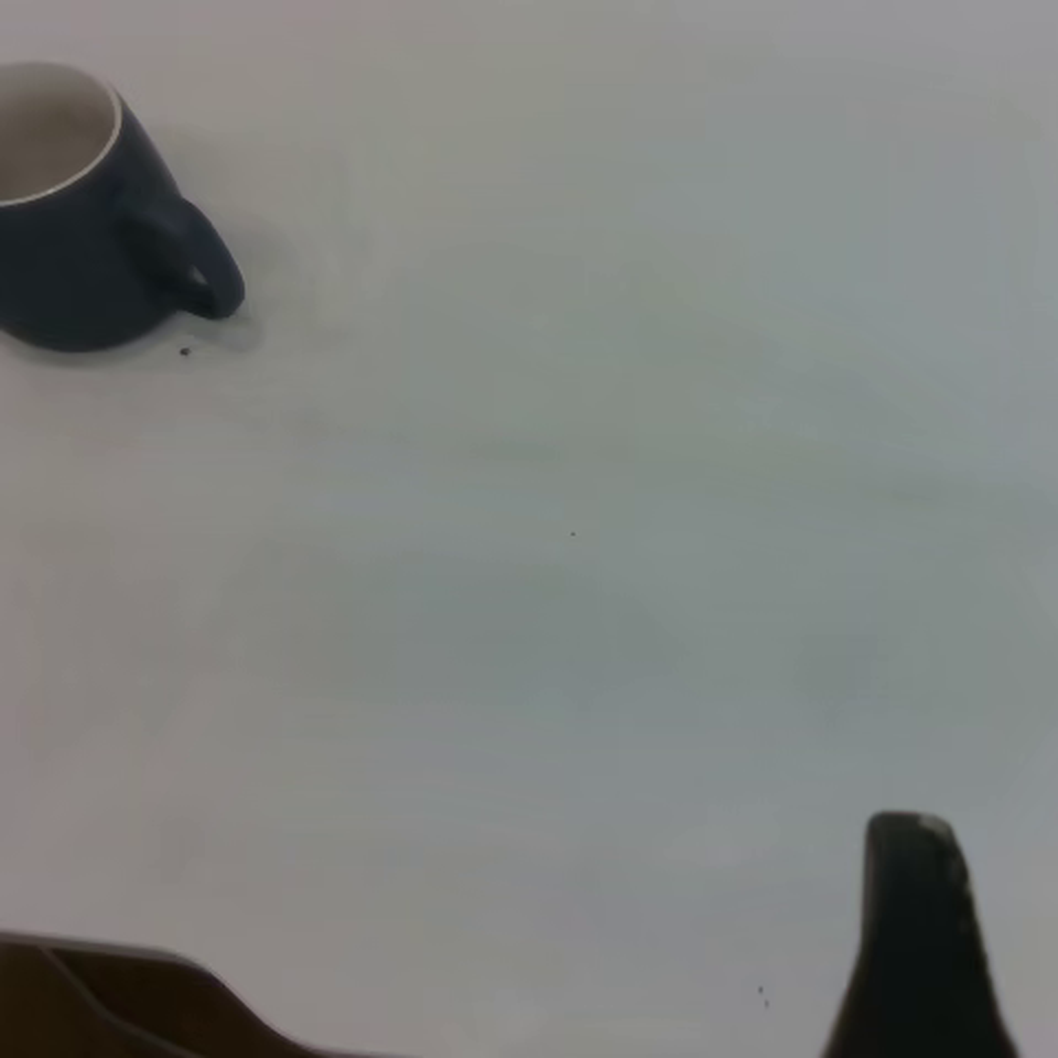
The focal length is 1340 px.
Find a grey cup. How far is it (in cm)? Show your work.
Location: (78, 221)
Edge pixels: (122, 98), (122, 344)
Span in pixels = 344 - 98 = 246 px
Physical span ~ 10.0 cm
Depth = focal length * physical span / span in pixels = 1340 * 10.0 / 246 = 54.5 cm
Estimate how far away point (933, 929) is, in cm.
10.3
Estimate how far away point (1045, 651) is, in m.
0.507
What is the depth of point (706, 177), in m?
0.618
